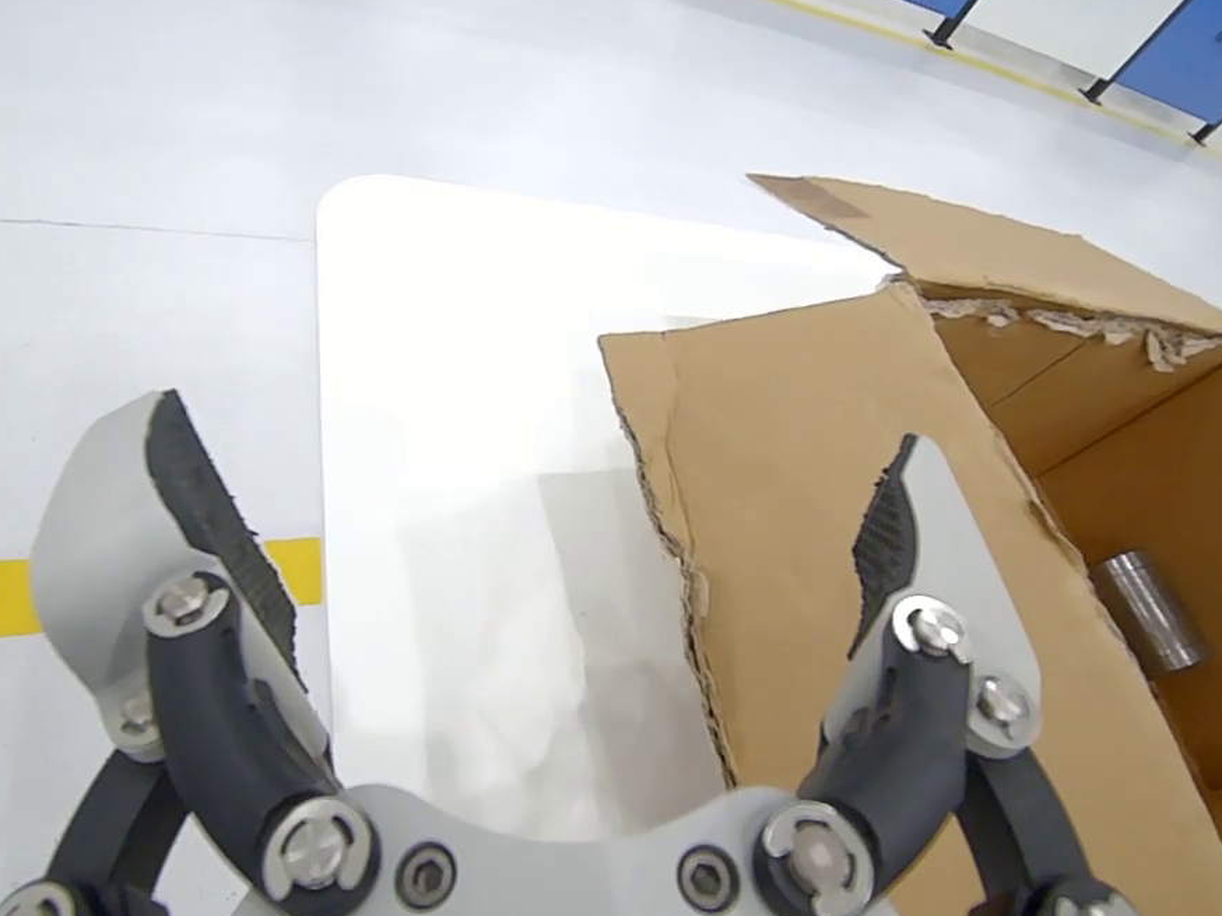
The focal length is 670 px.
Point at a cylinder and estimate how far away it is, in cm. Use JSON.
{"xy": [1151, 614], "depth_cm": 37.9}
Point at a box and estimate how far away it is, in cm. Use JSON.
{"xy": [1101, 410], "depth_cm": 39.8}
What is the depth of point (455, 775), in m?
0.247
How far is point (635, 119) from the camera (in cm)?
191.7
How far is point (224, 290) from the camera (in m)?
1.124
